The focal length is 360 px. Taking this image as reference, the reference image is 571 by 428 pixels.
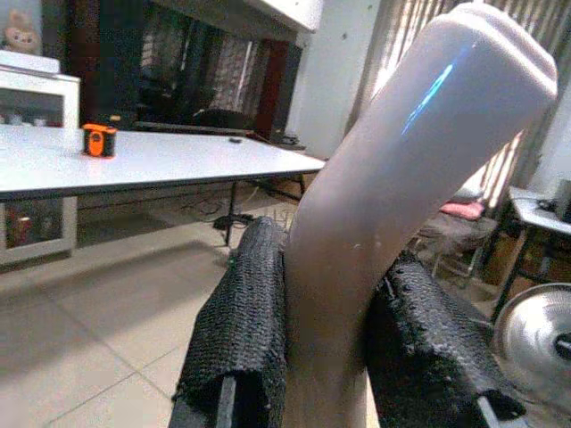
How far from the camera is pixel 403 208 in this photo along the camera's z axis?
0.210 feet

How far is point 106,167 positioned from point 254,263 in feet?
2.90

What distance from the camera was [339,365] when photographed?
74 mm

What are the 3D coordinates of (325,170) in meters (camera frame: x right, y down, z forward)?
(0.008, -0.008, 0.073)

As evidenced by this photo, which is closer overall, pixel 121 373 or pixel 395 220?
pixel 395 220

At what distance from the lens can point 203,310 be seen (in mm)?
64

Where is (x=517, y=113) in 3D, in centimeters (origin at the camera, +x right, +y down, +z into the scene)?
(4.1, -1.7, 6.3)

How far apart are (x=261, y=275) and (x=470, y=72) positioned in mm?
51

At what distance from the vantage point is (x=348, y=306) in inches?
2.69

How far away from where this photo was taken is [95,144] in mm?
898

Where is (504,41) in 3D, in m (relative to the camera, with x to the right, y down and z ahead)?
(0.037, -0.028, 0.060)

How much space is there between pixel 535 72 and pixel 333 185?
0.04 m

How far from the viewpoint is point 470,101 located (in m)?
0.06

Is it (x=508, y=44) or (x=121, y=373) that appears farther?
(x=121, y=373)

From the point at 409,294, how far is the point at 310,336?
0.02 metres

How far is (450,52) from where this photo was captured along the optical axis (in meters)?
0.06

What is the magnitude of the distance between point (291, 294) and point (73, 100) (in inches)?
61.69

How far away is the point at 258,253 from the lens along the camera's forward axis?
0.245 feet

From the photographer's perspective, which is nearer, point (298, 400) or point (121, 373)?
point (298, 400)

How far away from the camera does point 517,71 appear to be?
6.0cm
